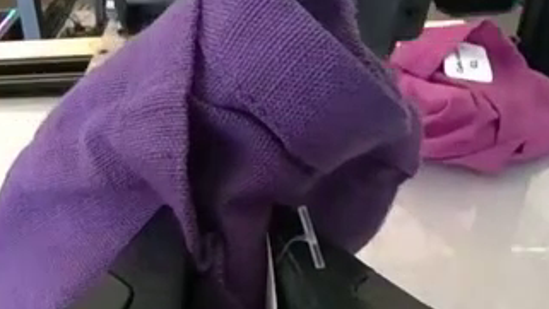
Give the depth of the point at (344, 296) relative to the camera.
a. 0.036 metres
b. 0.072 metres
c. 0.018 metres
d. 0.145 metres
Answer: b
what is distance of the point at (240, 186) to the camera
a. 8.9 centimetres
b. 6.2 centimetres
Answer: a
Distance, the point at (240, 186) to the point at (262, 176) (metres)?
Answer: 0.004 metres.
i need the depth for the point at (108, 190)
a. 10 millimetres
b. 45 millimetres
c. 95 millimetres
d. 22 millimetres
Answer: c
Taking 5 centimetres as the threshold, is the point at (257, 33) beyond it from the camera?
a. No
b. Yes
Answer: b
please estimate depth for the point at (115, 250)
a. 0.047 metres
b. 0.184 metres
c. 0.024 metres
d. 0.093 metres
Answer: d
